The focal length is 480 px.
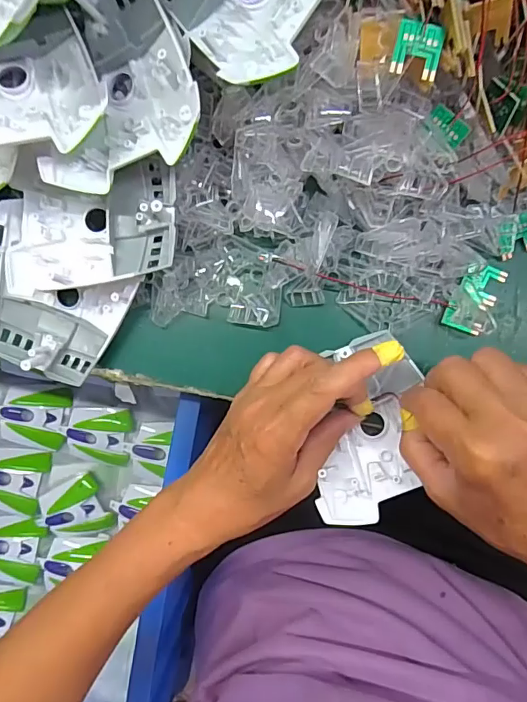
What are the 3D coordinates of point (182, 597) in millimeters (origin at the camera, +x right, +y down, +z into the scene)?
(-79, 241, 466)

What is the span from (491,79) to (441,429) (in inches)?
7.84

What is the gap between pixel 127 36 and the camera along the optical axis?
26.9cm

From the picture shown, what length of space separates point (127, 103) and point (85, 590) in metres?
0.289

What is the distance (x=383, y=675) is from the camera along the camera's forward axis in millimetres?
317

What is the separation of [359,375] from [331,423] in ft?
0.198

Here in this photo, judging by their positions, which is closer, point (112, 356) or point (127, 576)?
point (127, 576)

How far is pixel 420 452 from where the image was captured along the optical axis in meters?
0.280

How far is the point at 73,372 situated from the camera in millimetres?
329

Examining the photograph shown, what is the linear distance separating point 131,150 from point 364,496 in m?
0.255

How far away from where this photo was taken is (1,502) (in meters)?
0.691

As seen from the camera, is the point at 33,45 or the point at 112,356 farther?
the point at 112,356

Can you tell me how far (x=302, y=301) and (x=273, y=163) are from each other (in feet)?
0.295

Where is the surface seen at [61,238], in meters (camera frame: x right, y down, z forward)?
(-0.131, -0.073, 0.311)

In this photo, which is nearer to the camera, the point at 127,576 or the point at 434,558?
the point at 127,576

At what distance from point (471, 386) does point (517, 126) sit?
157 millimetres

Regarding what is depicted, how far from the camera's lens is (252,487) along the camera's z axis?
268 millimetres

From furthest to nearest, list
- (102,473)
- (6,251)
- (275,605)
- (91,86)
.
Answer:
(102,473)
(275,605)
(6,251)
(91,86)

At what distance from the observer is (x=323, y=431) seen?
0.970 feet

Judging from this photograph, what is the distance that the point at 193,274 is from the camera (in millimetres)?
317

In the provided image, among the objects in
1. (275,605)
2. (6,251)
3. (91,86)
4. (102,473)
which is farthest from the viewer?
(102,473)

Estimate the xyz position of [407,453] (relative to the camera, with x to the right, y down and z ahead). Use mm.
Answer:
(86, 61, 287)

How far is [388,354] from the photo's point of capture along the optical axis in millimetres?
252
